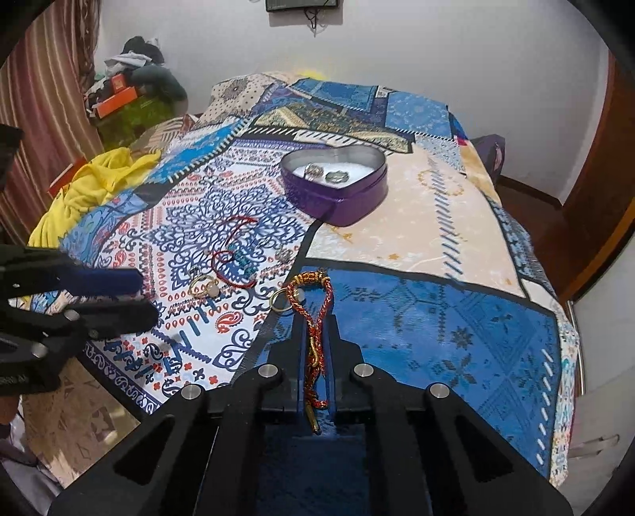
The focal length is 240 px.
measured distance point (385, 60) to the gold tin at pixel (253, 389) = Not in view.
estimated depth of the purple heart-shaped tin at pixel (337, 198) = 17.5cm.
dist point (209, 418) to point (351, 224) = 16.4cm.
